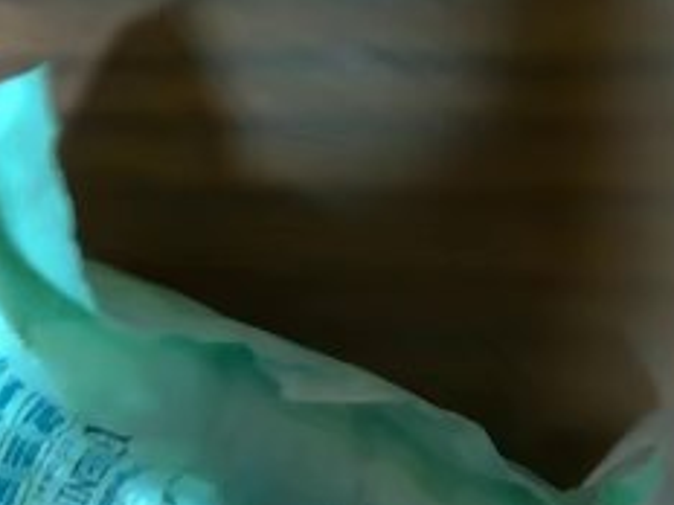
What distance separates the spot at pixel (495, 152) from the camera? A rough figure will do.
Looks like 0.10 m.
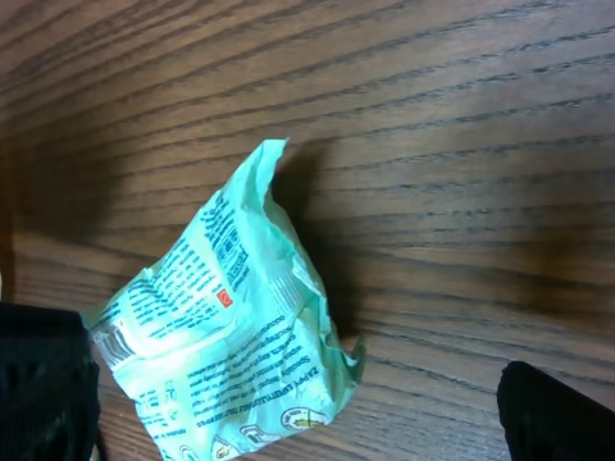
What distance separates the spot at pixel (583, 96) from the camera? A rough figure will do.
Looks like 0.10 m.
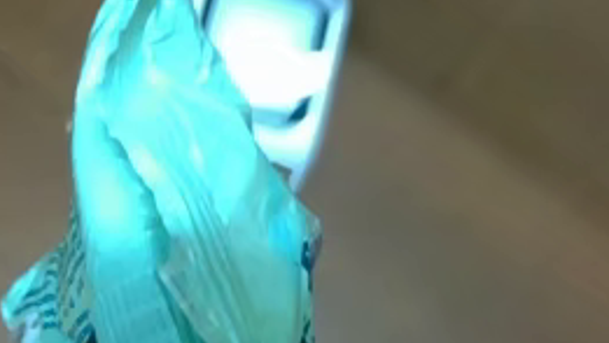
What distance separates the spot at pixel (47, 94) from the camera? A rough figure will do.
Looks like 0.46 m.
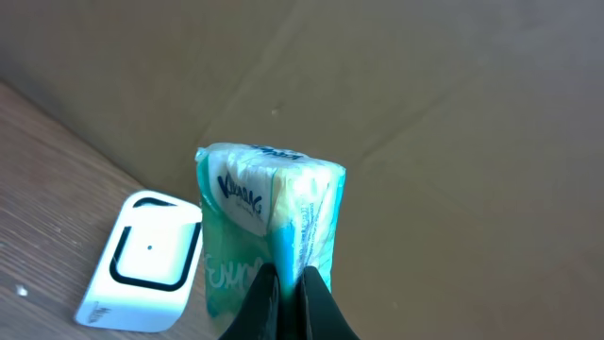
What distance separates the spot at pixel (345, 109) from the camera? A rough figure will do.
Looks like 0.29 m.
